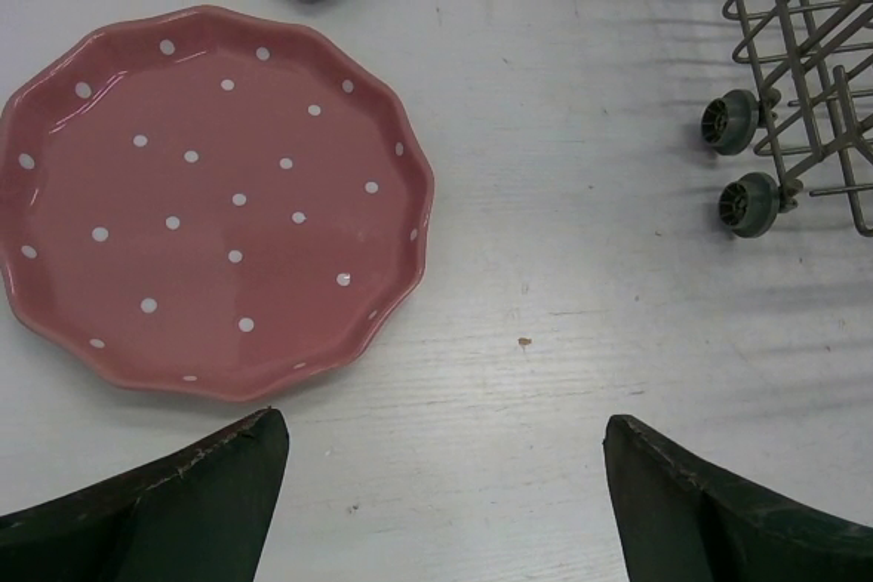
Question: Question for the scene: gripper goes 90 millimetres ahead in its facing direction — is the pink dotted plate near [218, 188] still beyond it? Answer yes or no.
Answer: Yes.

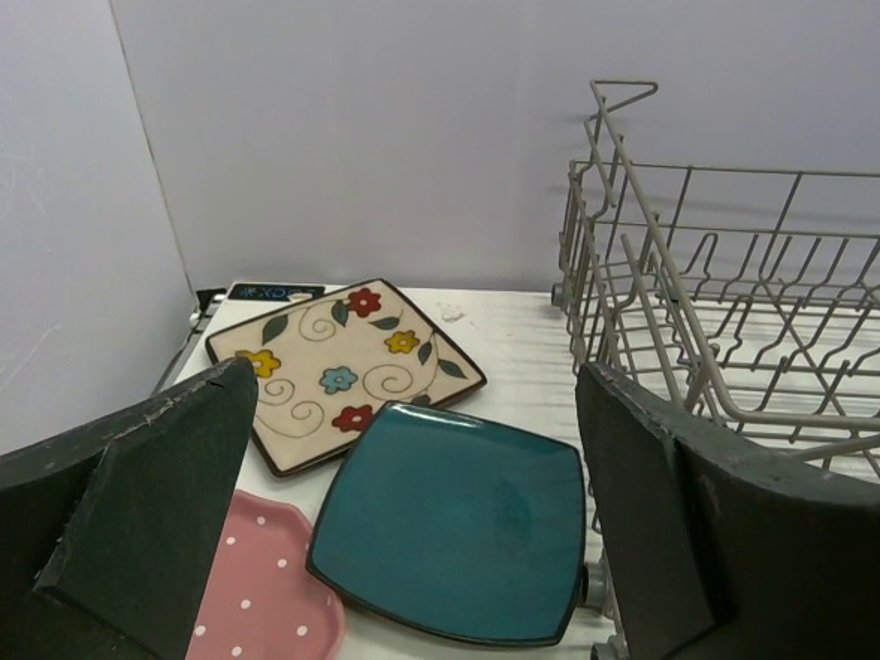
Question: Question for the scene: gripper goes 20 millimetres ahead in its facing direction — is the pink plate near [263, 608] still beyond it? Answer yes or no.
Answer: No.

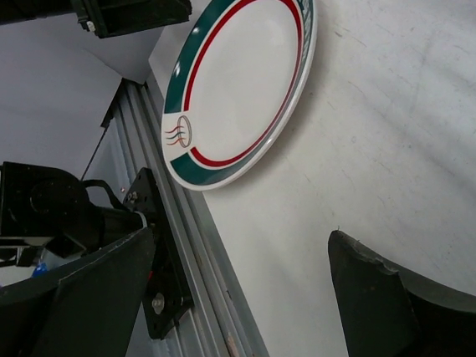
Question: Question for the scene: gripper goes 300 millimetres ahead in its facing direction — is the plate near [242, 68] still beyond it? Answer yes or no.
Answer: No.

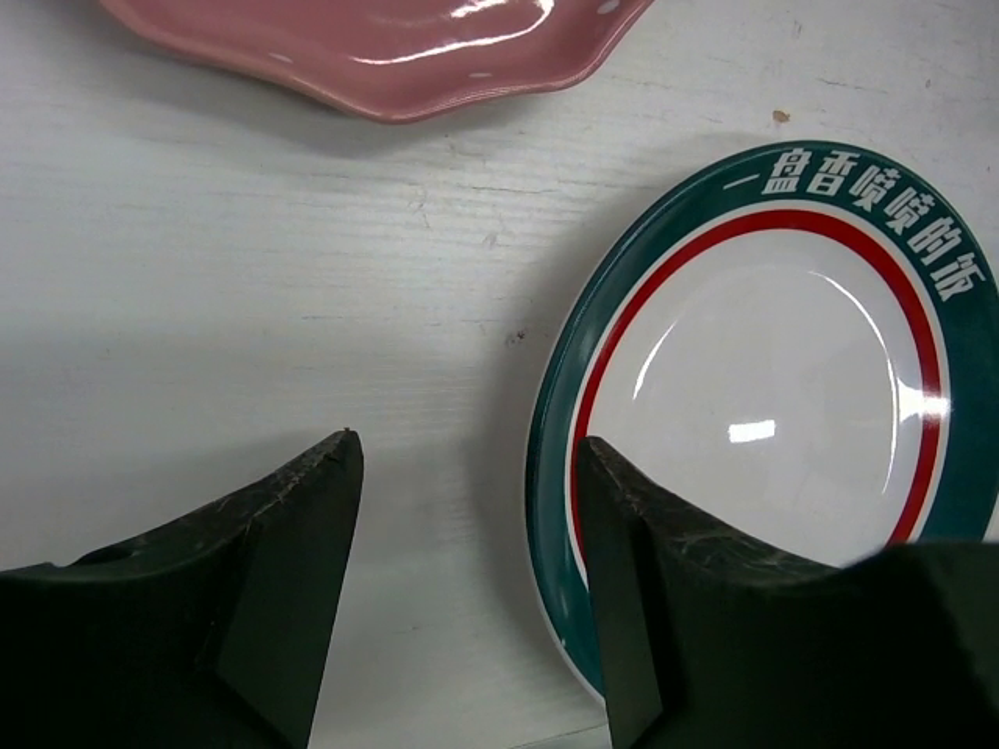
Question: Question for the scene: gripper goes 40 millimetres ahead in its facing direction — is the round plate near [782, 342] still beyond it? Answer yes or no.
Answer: Yes.

